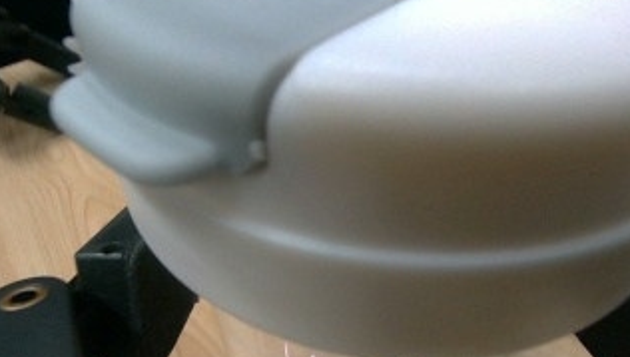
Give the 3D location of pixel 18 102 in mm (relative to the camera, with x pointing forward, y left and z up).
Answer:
(287, 195, 50)

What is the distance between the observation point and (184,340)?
0.613 feet

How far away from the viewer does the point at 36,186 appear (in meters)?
0.274

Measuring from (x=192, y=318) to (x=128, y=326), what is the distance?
133 millimetres

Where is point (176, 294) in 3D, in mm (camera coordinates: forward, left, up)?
(83, 26, -22)

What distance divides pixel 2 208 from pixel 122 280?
0.250 meters

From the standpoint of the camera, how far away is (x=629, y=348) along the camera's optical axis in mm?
68

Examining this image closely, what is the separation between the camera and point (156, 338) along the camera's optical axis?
76 mm

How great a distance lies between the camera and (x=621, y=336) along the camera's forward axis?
0.070m

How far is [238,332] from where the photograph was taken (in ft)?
0.604

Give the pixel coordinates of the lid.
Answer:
(419,118)

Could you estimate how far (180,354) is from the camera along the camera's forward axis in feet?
0.596

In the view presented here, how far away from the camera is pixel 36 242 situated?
23.8 centimetres
